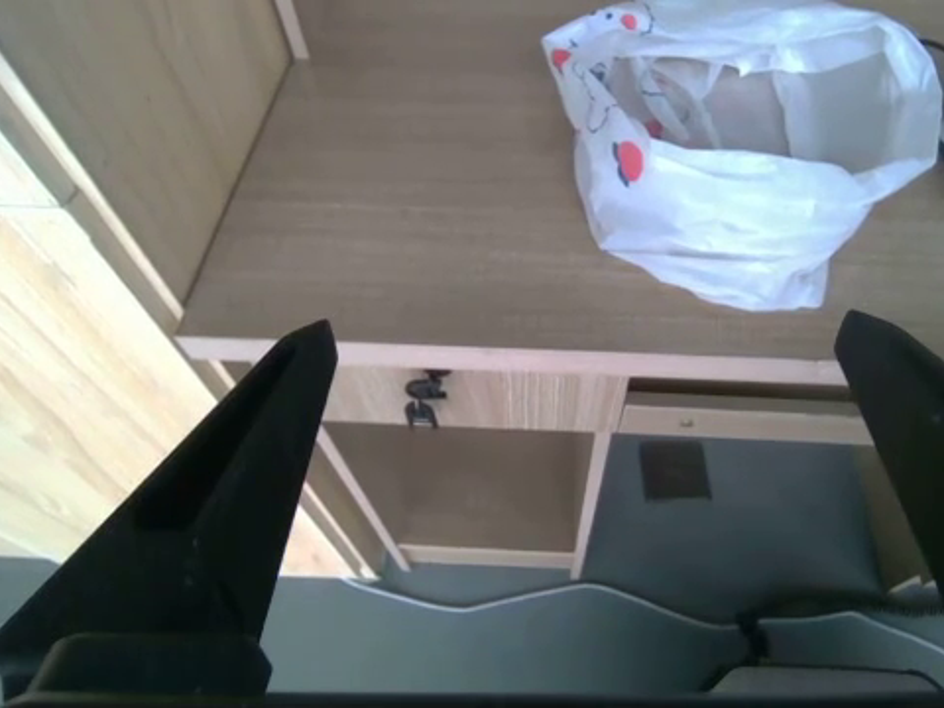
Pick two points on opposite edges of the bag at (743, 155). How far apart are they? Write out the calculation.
Physical size ≈ 25.3 cm
Endpoints: (575, 155), (935, 155)
Size in pixels = 935 - 575 = 360 px
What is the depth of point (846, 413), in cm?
50.0
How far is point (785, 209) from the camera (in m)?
0.397
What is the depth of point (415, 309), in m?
0.445
